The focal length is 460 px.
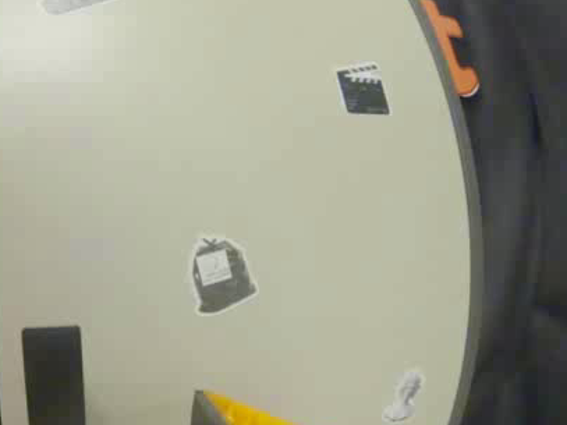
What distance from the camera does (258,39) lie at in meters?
0.289

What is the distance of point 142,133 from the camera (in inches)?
9.63

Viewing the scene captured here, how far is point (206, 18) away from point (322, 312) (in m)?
0.225

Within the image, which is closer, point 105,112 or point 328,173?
point 105,112

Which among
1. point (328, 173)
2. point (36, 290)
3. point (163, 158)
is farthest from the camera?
point (328, 173)

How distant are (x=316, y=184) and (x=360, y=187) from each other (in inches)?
1.35

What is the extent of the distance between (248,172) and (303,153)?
1.62 inches

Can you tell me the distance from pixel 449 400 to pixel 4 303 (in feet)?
1.122

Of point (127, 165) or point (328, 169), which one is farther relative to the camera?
point (328, 169)

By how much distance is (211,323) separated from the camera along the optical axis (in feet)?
0.817

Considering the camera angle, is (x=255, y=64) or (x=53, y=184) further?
(x=255, y=64)

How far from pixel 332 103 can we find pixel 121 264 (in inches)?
7.22

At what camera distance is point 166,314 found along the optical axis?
23.8 cm

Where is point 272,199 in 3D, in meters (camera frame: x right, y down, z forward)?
(-0.006, -0.008, 0.275)

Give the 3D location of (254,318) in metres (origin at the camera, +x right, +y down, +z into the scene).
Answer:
(-0.014, 0.070, 0.261)

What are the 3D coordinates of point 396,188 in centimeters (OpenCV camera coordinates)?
(8.2, -1.9, 32.0)

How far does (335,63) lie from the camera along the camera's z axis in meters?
0.313

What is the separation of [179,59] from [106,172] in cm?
9.4

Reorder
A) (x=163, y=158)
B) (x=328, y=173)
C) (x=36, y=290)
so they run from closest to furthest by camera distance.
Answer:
(x=36, y=290), (x=163, y=158), (x=328, y=173)

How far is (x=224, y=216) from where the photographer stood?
26.0cm

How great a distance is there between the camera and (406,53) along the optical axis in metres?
0.350

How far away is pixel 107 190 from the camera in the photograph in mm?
231

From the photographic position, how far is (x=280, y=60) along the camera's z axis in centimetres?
29.3
